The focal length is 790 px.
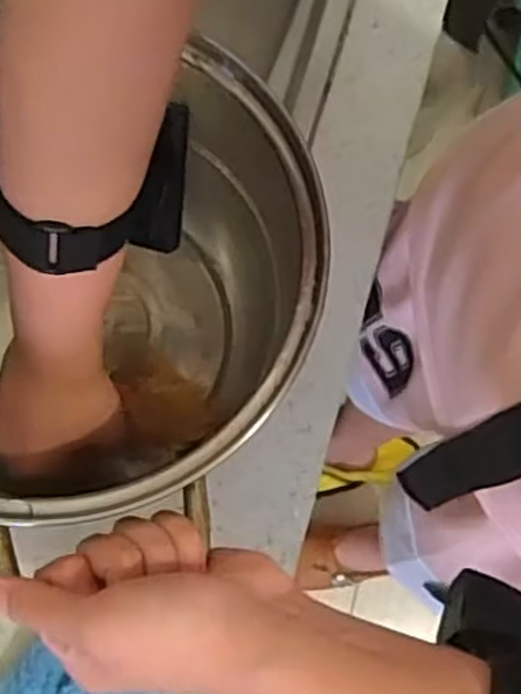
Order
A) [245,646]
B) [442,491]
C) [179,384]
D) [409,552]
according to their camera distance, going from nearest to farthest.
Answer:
[245,646]
[179,384]
[442,491]
[409,552]

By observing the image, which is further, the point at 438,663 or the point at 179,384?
the point at 179,384

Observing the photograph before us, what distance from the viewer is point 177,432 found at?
1.547 feet

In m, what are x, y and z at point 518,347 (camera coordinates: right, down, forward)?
(0.118, 0.000, 0.387)

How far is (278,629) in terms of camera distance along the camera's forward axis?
292mm

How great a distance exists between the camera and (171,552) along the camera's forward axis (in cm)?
31.9

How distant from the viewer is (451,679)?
0.287 m

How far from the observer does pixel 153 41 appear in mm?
261

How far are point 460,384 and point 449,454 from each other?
0.179 ft

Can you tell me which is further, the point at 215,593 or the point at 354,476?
the point at 354,476

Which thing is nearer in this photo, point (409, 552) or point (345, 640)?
point (345, 640)

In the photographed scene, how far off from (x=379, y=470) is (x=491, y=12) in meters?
0.785

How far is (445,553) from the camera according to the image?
0.600m

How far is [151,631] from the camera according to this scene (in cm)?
28.8

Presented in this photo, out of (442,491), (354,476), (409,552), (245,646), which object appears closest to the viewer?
(245,646)

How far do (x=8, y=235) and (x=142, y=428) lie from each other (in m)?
0.173

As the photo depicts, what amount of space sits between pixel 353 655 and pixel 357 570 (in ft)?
3.046

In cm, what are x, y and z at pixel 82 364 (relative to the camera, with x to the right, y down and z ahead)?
(-8.7, 0.8, 37.7)

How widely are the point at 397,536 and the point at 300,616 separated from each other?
44.2cm

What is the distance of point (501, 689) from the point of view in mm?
290

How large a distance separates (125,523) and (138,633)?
5.7 centimetres

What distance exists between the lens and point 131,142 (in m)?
0.299

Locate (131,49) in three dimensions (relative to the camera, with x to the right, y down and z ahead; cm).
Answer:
(-4.4, -10.0, 26.0)
